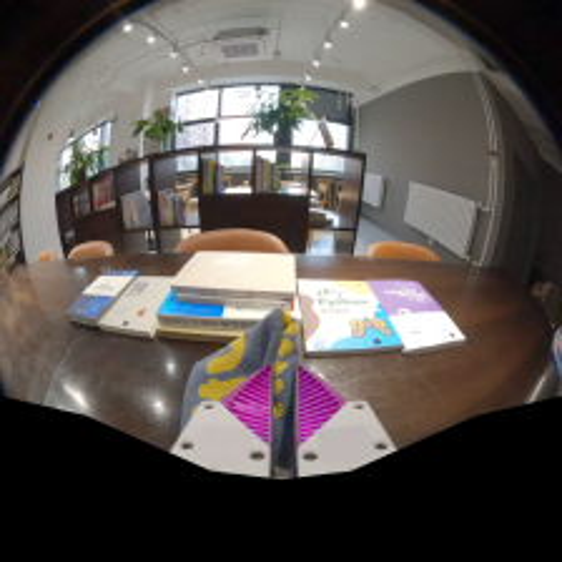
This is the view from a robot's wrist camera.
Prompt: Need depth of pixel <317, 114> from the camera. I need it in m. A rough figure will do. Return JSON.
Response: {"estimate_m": 4.46}

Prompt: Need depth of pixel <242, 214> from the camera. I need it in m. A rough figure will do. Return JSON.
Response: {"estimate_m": 1.39}

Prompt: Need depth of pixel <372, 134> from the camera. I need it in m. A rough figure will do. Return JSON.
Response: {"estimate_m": 3.79}

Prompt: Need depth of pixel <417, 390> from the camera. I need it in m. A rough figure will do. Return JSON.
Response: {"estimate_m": 0.27}

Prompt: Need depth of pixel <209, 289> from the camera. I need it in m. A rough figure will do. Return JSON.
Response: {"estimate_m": 0.37}

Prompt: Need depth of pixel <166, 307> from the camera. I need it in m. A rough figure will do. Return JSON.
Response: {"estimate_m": 0.36}

